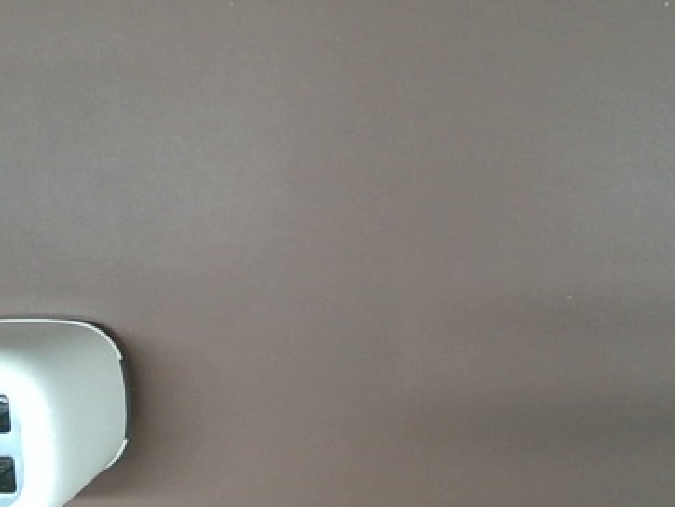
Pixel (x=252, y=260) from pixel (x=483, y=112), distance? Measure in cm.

22.5 cm

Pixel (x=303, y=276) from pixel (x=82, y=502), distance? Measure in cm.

28.6 cm

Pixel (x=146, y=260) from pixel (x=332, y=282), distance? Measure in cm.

16.1 cm

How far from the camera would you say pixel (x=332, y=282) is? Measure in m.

0.615 m

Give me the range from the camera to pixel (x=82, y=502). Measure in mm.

621 mm

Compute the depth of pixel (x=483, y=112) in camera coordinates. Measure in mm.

611 mm

